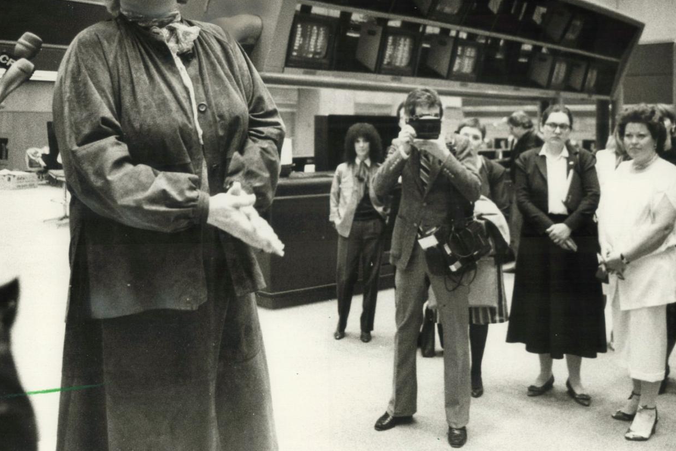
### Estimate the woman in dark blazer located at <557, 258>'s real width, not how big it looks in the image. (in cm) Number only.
43.1

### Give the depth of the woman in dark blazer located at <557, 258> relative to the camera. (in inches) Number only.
169.8

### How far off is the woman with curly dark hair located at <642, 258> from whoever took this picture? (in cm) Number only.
380.9

